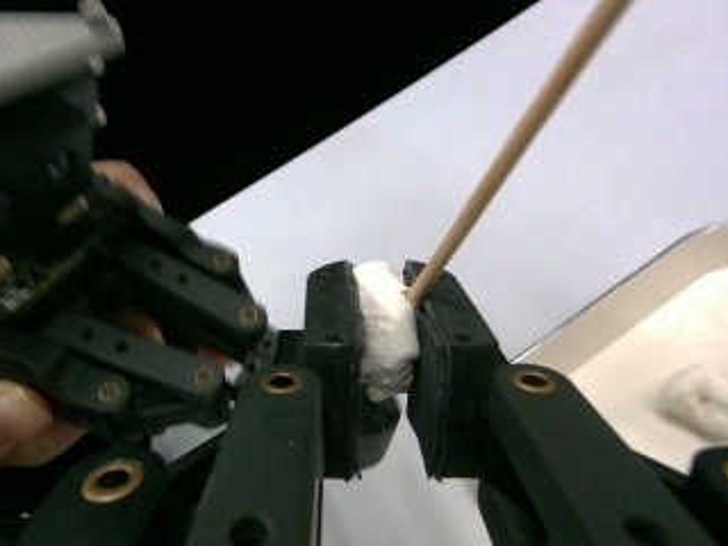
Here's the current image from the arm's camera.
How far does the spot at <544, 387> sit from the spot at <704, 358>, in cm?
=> approx 14.8 centimetres
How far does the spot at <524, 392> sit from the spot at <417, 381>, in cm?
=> approx 2.6 centimetres
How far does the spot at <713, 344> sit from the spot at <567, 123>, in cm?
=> approx 19.1 centimetres
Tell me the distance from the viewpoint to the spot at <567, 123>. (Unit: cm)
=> 33.0 centimetres from the camera.
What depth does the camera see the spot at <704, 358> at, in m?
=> The camera is 0.182 metres from the spot at <704, 358>.
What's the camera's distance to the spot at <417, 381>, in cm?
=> Estimated at 9.1 centimetres.
